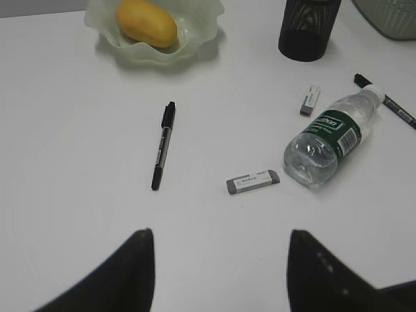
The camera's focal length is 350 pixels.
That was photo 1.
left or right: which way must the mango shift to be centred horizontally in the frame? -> right
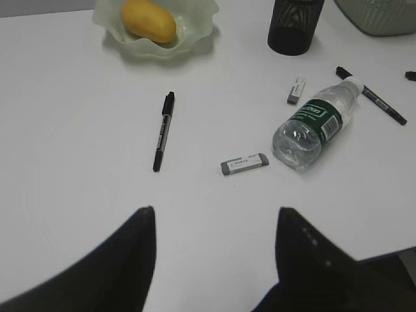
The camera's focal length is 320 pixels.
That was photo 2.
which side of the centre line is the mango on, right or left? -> left
